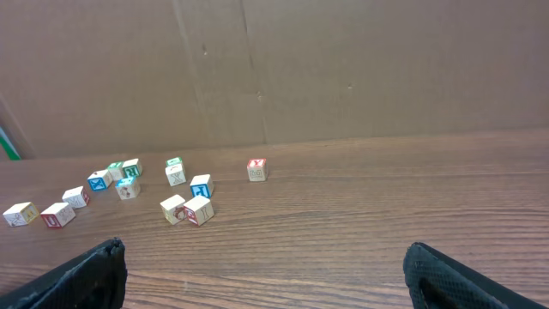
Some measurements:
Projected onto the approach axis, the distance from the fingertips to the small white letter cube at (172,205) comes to 28.1 cm.
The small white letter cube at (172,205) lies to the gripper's left.
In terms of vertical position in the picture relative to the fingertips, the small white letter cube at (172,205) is further up.
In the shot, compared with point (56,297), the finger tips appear higher.
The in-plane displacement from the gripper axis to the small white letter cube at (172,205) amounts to 15.4 cm left and 17.8 cm down.
